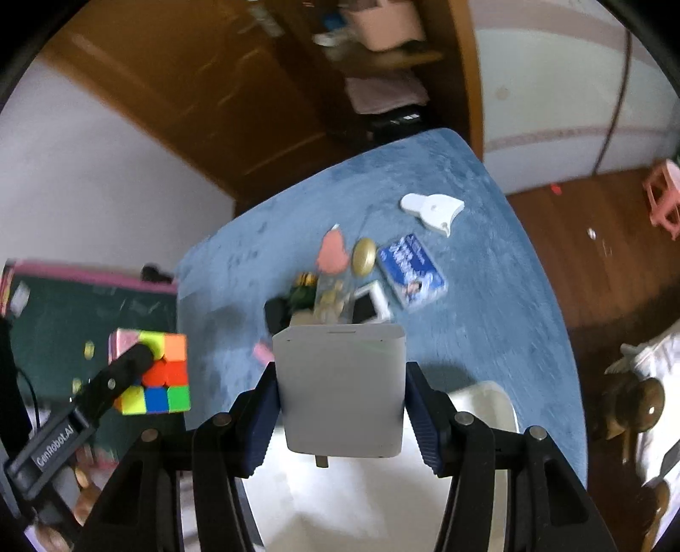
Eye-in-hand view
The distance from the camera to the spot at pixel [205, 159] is 1137 mm.
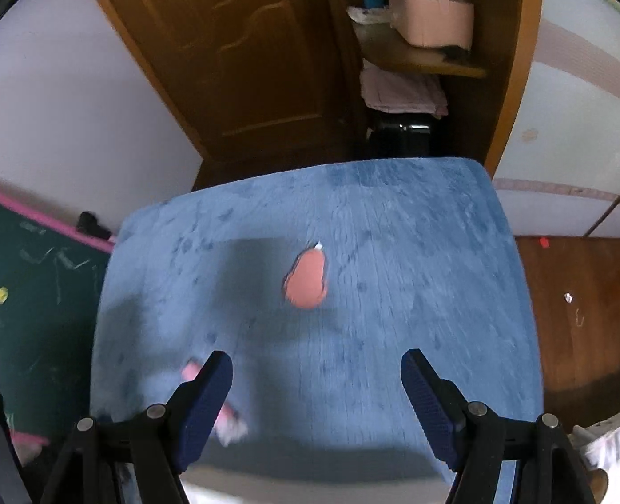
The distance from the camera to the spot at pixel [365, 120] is 1153 mm.
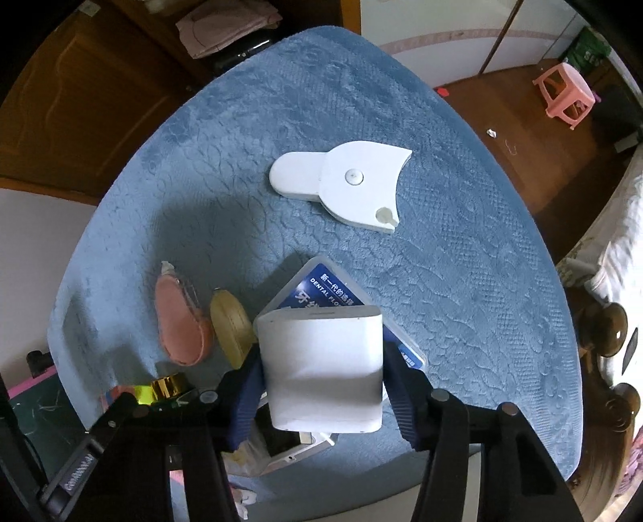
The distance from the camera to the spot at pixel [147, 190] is 169 mm.
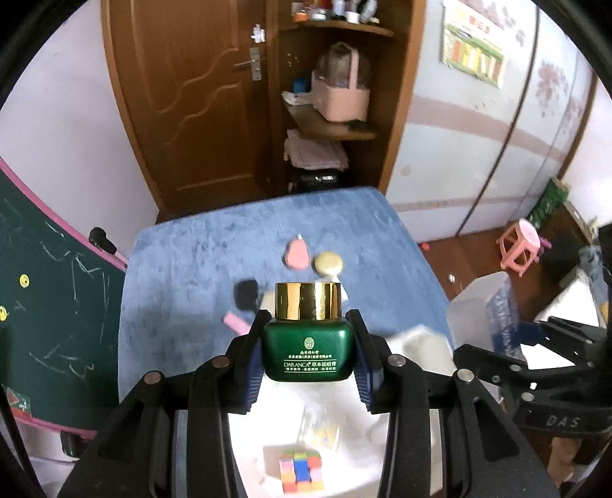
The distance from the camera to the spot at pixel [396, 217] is 536 mm.
